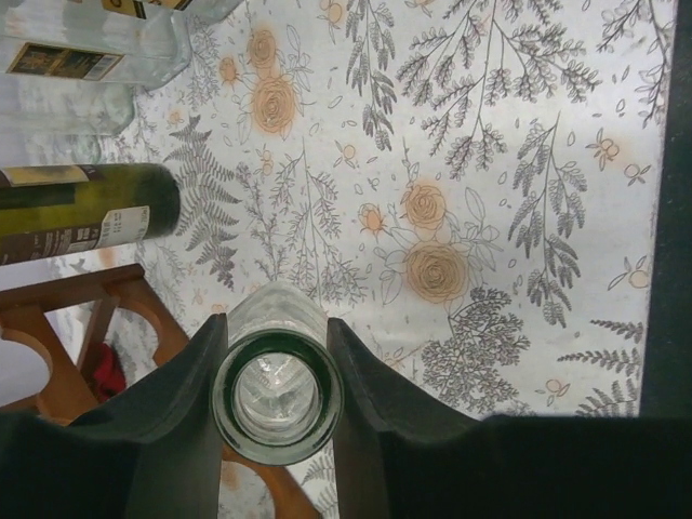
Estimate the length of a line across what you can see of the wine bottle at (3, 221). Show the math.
Real size ≈ 7.0 cm
Edges: (1, 169), (5, 264)
Size in pixels = √((5 - 1)² + (264 - 169)²) = 95 px
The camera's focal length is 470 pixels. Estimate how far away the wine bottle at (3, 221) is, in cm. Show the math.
Distance from the camera = focal length × real size / size in pixels = 470 × 7.0 / 95 = 34.6 cm
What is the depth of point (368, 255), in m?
0.321
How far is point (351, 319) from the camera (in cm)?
34.1
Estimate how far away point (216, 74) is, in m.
0.381
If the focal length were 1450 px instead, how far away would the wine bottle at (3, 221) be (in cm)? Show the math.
Distance from the camera = focal length × real size / size in pixels = 1450 × 7.0 / 95 = 106.8 cm
